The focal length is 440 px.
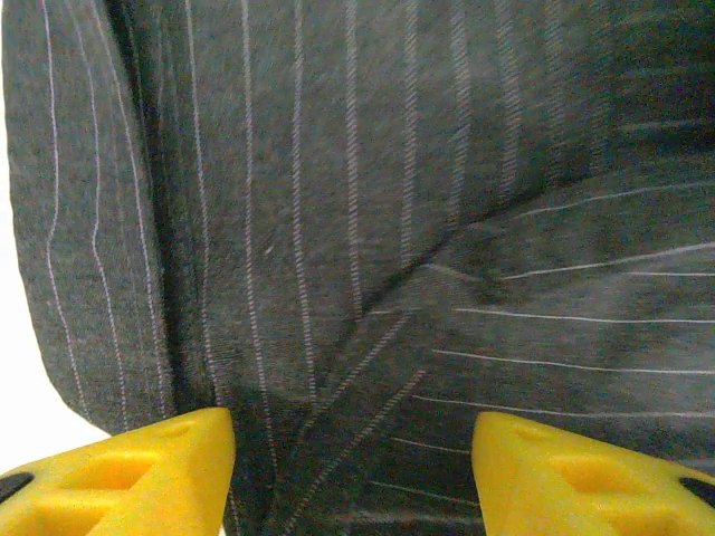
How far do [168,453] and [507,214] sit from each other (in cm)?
7.8

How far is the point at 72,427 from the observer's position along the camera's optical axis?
11.6 centimetres

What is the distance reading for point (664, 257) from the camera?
0.09 m

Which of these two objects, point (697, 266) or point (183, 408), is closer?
point (697, 266)

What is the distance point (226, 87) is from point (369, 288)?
5.2 cm

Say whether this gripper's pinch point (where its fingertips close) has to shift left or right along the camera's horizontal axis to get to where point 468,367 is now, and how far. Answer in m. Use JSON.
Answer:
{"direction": "right", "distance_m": 0.025}

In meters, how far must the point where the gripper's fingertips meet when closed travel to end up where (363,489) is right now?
0.02

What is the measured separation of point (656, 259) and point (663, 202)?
0.036ft

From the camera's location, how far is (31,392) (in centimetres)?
11.5

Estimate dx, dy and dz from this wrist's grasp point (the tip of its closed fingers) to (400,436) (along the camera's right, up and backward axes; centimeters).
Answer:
(1.1, -0.3, -0.6)

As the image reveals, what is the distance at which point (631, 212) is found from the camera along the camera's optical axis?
0.09m

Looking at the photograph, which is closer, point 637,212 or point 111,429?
point 637,212

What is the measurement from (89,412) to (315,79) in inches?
3.70

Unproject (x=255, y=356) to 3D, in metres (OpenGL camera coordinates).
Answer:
(-0.021, -0.019, -0.099)

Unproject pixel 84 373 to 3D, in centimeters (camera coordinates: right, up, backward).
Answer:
(-6.3, -2.4, -10.3)

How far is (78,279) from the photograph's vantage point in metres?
0.10

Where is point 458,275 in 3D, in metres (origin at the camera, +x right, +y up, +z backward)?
(0.023, -0.001, -0.093)

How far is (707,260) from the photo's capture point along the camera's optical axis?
83mm

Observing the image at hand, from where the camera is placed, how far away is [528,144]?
91 millimetres

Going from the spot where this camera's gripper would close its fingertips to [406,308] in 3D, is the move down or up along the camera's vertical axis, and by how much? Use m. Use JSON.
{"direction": "up", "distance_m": 0.026}

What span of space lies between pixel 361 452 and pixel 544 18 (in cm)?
10.0

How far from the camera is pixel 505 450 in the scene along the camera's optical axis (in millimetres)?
77

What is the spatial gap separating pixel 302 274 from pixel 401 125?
3.8 cm

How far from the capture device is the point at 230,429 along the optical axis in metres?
0.09
